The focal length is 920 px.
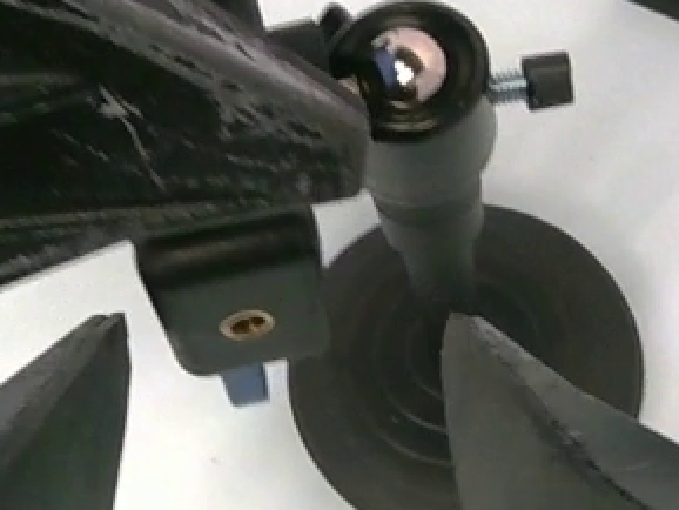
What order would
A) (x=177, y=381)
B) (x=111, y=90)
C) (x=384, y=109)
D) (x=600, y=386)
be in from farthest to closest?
1. (x=177, y=381)
2. (x=600, y=386)
3. (x=384, y=109)
4. (x=111, y=90)

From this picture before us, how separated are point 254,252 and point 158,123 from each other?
1.06 inches

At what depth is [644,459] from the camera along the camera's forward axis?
89mm

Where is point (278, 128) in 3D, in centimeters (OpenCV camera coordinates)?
(-0.7, -1.4, 10.0)

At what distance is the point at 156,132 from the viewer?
0.096 m

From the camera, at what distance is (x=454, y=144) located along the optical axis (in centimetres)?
15.1

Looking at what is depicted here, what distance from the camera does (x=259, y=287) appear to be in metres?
0.121

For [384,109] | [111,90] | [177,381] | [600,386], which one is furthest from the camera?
[177,381]

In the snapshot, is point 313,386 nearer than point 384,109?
No

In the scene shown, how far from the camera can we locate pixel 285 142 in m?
0.102

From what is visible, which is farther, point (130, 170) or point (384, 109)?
point (384, 109)

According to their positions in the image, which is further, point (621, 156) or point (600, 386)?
point (621, 156)

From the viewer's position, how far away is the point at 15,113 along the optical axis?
0.090 metres

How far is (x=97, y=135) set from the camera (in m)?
0.095

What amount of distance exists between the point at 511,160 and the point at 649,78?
0.059 m

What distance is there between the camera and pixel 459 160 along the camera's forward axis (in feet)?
0.510

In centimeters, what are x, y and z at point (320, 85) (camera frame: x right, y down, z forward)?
(-0.2, -1.9, 10.2)

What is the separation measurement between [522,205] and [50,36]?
0.850 feet

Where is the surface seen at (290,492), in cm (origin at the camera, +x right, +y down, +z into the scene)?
(-1.6, 7.7, 30.2)

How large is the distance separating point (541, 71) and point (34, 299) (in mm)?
250

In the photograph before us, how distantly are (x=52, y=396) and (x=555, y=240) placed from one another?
0.758 feet

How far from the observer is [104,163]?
0.098 meters

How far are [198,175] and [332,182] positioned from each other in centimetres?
1.7
